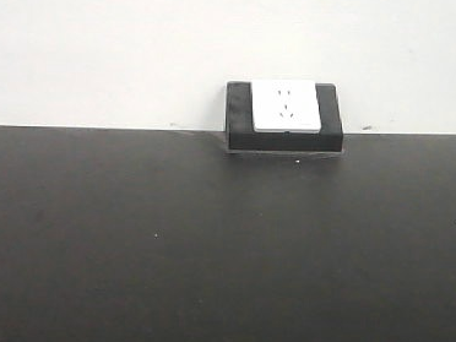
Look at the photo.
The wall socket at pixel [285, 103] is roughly 8.4 cm across.
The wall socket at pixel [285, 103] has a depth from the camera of 77.8 cm.
